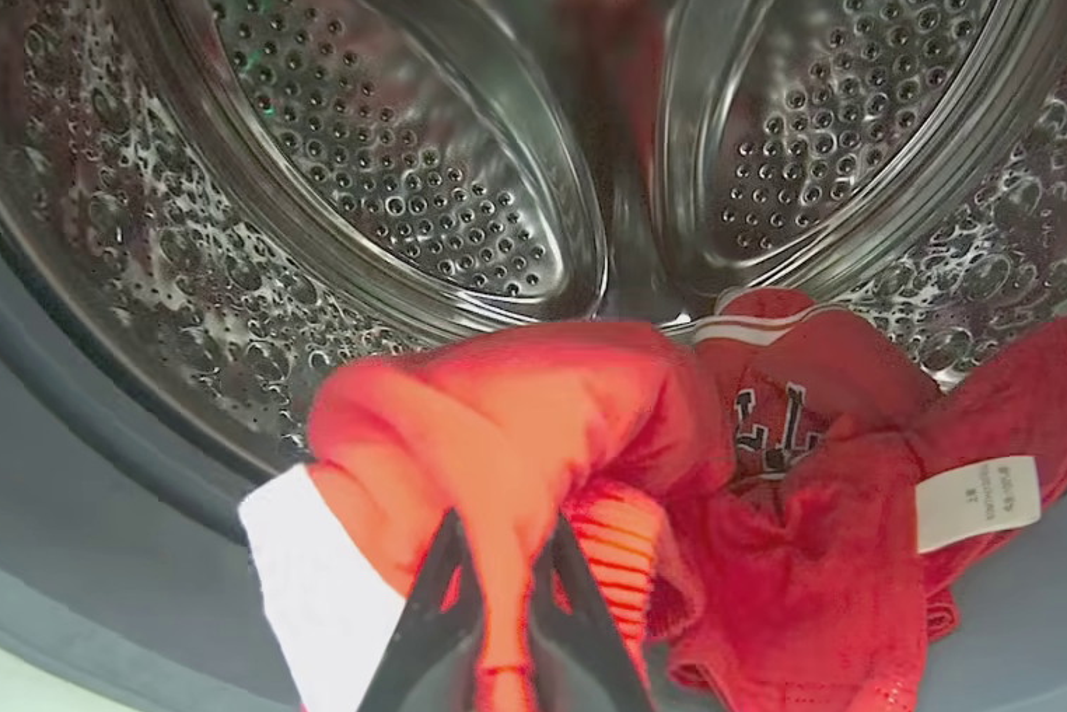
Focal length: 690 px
What's the camera's distance to the small white label? Reply in plain English.
=> Depth: 17.4 cm.
Would the small white label make it through a 0.77 cm-wide passage? Reply YES or NO.
=> NO
